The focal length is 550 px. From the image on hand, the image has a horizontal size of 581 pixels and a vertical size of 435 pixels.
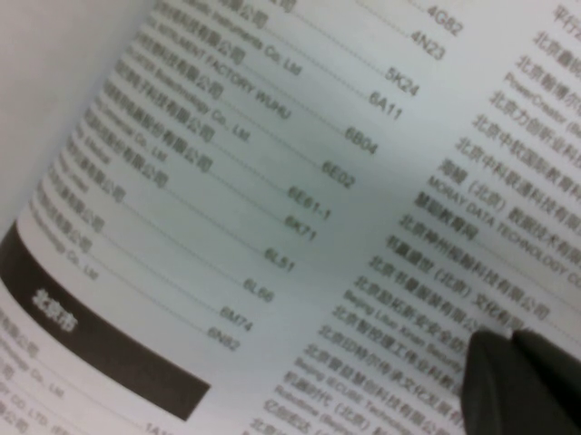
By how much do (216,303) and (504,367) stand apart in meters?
0.061

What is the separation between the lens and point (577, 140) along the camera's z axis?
0.110 m

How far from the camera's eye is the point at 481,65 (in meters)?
0.112

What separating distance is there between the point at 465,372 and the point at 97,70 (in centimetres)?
11.6

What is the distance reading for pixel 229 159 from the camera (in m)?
0.123

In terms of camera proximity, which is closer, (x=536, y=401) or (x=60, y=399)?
(x=536, y=401)

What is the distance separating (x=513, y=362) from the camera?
0.332 ft

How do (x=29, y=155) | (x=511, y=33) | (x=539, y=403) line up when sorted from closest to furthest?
(x=539, y=403)
(x=511, y=33)
(x=29, y=155)

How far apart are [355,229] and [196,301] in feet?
0.131

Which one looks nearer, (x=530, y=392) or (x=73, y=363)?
(x=530, y=392)

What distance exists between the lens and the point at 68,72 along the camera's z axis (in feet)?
0.481

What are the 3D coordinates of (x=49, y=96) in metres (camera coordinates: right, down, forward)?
(-0.064, -0.036, 0.148)

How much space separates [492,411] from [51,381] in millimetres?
102

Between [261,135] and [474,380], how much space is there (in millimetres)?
68

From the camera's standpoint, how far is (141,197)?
128 millimetres

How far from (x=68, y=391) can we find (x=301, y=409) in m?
0.058

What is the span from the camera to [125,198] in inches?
5.08

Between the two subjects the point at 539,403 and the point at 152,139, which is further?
the point at 152,139

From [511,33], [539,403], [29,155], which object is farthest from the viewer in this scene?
[29,155]

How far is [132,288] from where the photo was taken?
0.130 meters

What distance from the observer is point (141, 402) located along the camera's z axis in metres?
0.131

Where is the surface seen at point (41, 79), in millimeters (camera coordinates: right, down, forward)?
(-67, -40, 150)

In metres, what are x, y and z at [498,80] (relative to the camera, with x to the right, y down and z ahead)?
(0.042, -0.030, 0.112)
